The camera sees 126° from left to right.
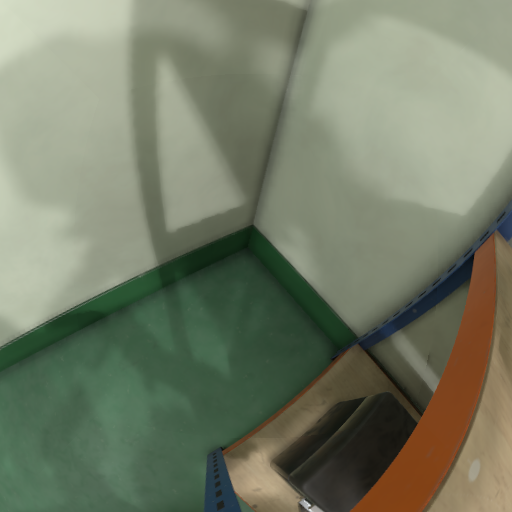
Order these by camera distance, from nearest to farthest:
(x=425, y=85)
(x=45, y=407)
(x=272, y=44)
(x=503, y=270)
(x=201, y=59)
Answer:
(x=503, y=270), (x=425, y=85), (x=201, y=59), (x=272, y=44), (x=45, y=407)

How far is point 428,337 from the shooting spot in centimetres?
36.3

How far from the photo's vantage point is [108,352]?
0.483 meters

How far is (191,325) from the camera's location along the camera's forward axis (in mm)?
584

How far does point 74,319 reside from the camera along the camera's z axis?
454 millimetres

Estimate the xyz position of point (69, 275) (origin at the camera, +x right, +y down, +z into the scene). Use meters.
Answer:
(-0.393, 0.041, 0.378)

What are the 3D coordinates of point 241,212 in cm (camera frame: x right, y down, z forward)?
(-4.0, -12.0, 63.5)

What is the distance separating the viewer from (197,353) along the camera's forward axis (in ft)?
1.773

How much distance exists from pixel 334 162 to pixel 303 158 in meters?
0.079

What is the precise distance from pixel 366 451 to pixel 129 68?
2.059 feet

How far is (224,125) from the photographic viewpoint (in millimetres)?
390

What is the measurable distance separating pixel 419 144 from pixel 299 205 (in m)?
0.308

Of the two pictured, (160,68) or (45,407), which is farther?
(45,407)

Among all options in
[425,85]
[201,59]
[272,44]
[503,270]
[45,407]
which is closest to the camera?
[503,270]

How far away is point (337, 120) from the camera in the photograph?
1.162 ft

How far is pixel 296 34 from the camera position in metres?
0.296

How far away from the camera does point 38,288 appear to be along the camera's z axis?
331 millimetres

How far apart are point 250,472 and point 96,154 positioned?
616 millimetres

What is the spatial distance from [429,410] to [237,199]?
1.862ft

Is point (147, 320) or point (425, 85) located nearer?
point (425, 85)

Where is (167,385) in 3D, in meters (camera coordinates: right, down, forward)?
(-0.214, 0.313, 0.473)

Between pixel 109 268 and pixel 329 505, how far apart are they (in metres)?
0.595

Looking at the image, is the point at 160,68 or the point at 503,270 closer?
the point at 503,270
